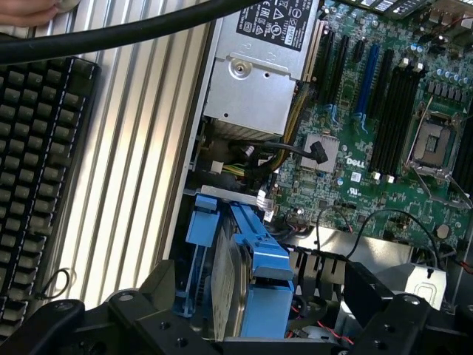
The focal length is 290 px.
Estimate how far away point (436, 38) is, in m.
0.382
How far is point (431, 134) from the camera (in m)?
0.396
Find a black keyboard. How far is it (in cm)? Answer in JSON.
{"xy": [46, 96], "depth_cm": 32.4}
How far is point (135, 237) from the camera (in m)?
0.381
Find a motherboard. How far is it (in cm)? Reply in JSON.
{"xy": [389, 125], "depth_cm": 38.7}
